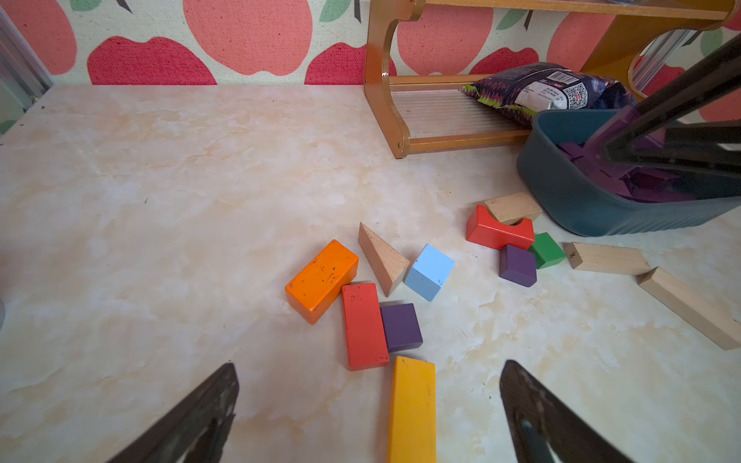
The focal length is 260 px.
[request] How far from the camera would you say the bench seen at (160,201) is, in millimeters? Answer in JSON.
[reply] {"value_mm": 274}
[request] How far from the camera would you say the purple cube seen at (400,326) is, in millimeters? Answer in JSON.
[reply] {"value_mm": 206}
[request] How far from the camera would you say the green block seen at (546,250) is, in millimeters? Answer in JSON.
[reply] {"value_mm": 264}
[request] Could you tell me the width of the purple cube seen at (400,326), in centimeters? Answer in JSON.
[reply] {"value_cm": 2.8}
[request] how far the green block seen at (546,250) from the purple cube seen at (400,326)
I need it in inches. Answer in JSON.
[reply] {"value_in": 6.9}
